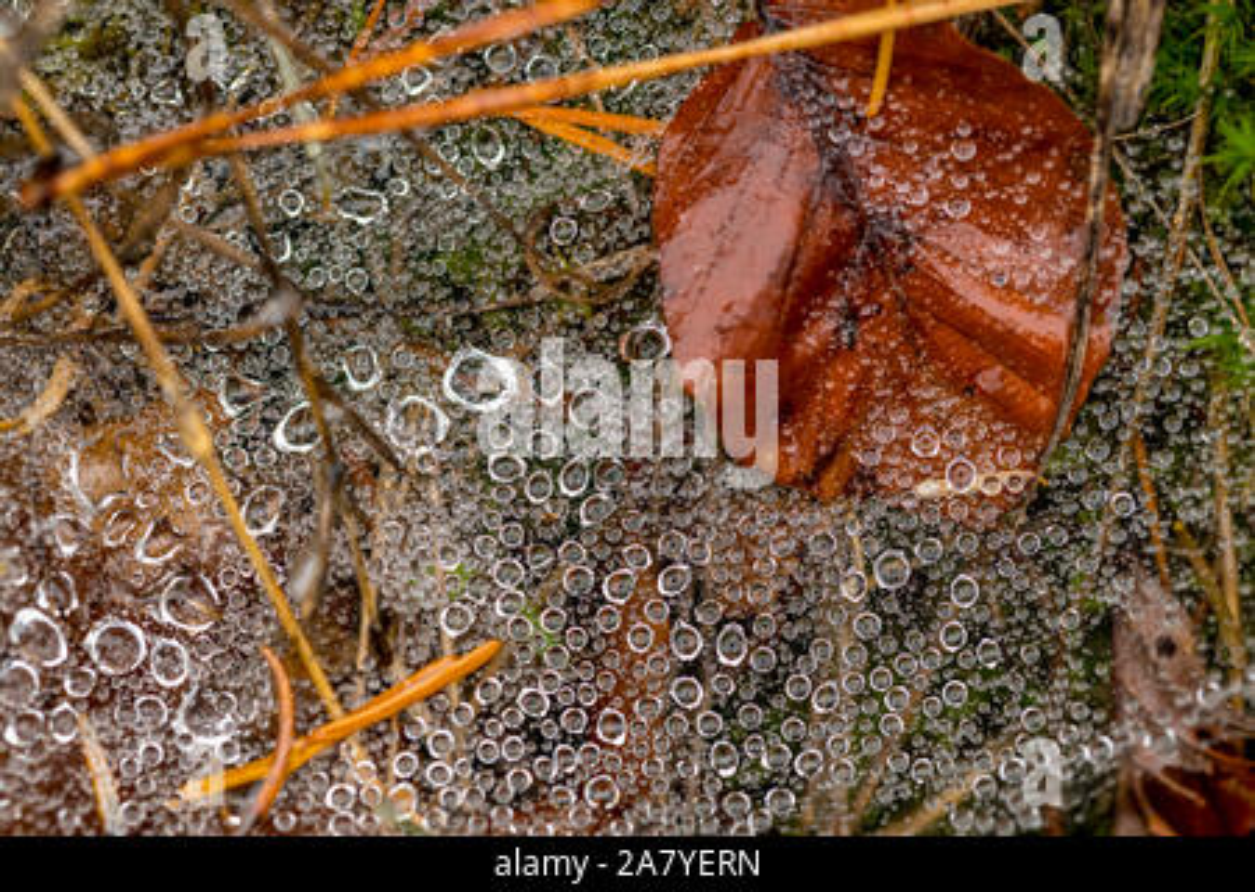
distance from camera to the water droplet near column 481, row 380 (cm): 14
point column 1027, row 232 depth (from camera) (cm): 13
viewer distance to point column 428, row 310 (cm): 14
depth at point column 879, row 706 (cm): 14
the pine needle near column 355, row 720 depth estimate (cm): 13
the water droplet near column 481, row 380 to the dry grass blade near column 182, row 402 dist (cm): 3
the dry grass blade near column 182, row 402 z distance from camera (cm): 12
